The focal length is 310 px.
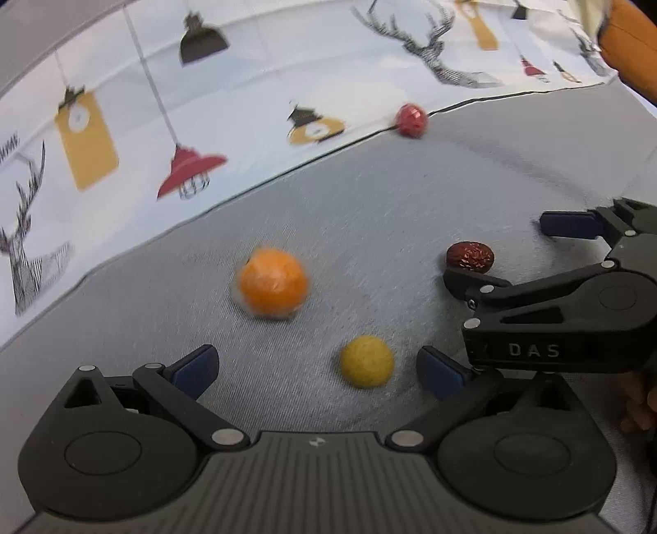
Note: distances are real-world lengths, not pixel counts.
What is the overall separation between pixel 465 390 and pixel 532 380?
2.6cm

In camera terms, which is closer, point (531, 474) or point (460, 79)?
point (531, 474)

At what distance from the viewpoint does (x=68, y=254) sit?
0.247 meters

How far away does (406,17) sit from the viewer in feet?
1.020

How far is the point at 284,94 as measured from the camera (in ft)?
1.003

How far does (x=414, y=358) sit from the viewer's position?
14.8 centimetres

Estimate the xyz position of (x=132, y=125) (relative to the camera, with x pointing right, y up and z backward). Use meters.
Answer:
(-0.209, 0.164, -0.263)

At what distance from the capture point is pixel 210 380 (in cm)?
12.6

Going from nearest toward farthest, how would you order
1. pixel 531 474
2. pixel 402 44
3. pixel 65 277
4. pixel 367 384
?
pixel 531 474 → pixel 367 384 → pixel 65 277 → pixel 402 44

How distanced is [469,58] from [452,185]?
33.1 cm

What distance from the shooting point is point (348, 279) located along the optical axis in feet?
0.604

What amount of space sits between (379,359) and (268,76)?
1.057 ft

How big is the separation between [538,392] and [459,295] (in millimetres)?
95

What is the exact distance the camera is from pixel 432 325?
157mm

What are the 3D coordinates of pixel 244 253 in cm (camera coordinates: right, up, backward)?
(-5.3, 1.4, -21.0)

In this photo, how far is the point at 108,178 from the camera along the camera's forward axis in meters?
0.267

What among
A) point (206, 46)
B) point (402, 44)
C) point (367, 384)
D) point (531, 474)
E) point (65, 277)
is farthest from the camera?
point (402, 44)

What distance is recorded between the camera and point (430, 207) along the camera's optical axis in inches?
8.20

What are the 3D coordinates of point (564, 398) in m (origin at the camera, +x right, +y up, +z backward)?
(0.073, -0.037, -0.063)

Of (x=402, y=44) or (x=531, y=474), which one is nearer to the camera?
(x=531, y=474)

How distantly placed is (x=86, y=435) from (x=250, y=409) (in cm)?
10.5

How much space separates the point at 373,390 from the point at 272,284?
2.97 inches

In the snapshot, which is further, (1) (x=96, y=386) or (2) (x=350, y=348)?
(2) (x=350, y=348)
